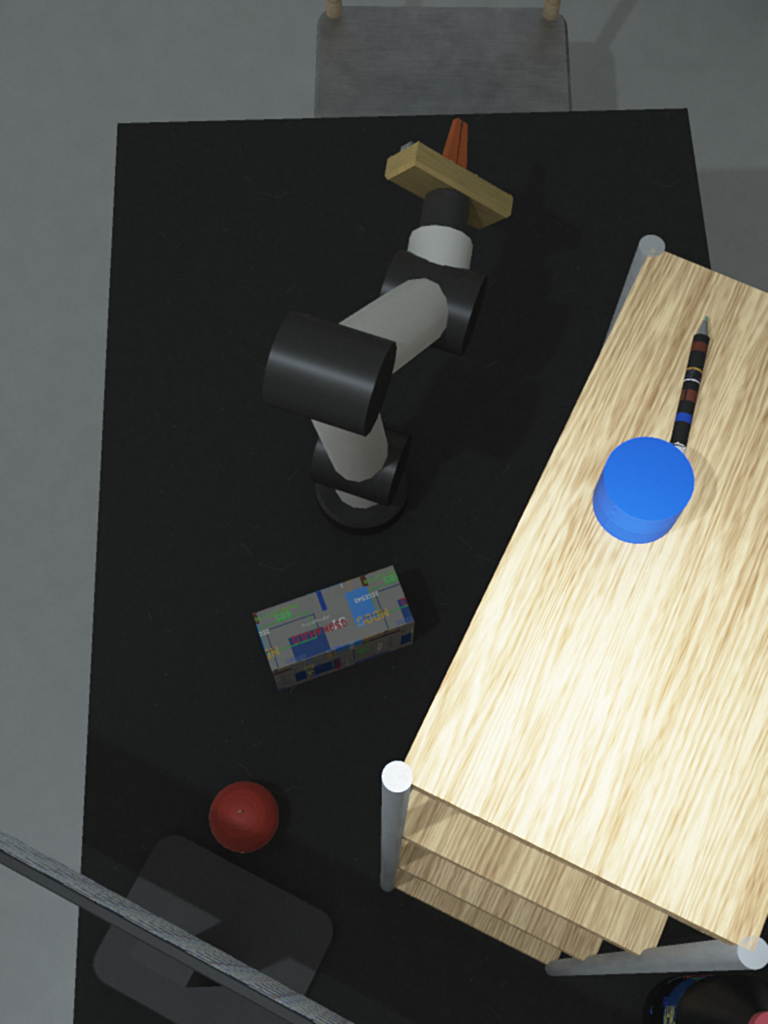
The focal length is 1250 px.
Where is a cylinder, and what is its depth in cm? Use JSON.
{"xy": [642, 490], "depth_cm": 65.8}
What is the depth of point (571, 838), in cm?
63.2
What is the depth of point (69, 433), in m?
2.406
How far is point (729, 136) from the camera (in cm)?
265.5
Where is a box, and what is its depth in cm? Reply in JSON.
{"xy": [335, 627], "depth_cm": 135.2}
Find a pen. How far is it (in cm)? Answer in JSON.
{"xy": [690, 387], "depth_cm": 71.1}
